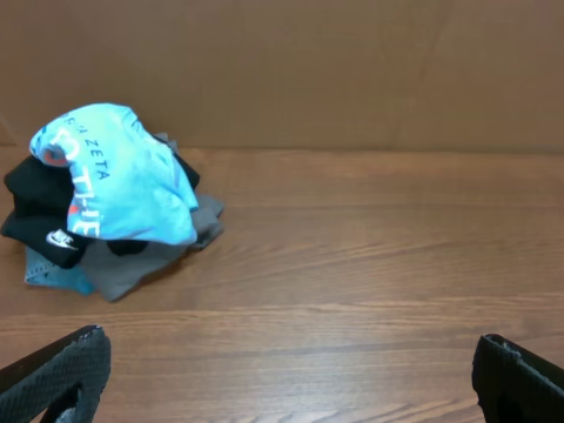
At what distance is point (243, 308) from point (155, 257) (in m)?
0.162

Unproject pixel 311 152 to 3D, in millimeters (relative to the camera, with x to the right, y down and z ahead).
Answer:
(69, -135, 871)

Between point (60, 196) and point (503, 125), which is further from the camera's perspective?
point (503, 125)

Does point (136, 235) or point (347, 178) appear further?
point (347, 178)

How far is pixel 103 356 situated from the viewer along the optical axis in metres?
0.097

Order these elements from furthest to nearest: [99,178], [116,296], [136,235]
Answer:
[116,296] → [136,235] → [99,178]

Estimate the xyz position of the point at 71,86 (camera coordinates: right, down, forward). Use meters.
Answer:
(-0.383, -0.228, 0.702)

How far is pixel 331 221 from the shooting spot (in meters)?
0.755

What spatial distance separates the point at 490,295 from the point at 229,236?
0.492 meters

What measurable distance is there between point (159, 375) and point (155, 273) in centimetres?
16.9

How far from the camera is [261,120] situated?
801 mm

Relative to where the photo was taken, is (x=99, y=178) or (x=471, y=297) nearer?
(x=99, y=178)

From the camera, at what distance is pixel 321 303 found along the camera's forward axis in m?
0.646

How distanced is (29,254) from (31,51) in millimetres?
338

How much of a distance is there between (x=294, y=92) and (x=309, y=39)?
111mm

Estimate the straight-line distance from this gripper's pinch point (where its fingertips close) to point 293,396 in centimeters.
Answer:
51.5

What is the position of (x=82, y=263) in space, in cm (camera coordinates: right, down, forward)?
(-30.3, 8.0, 58.8)

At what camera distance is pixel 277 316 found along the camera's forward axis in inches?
24.61

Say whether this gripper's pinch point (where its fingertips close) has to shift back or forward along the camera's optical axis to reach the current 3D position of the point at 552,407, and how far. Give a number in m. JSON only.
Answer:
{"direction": "back", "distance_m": 0.029}

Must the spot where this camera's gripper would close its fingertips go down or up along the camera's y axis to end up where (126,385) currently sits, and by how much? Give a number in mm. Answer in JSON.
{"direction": "down", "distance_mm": 213}

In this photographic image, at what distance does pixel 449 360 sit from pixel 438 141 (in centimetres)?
51.1

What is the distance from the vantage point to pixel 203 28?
63.6 cm

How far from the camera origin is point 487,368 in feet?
0.289

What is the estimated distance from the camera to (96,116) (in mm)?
557

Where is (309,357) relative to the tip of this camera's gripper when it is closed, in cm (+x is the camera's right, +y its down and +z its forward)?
(4.1, 19.3, 49.4)

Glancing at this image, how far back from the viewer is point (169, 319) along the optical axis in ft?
1.992

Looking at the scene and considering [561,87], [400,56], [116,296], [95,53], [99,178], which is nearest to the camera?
[99,178]
